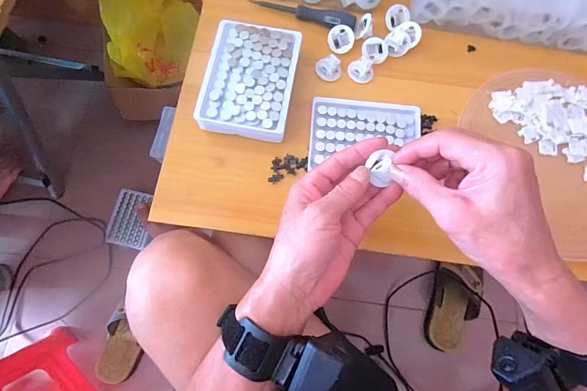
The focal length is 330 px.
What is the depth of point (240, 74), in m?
0.35
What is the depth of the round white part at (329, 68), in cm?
40.8
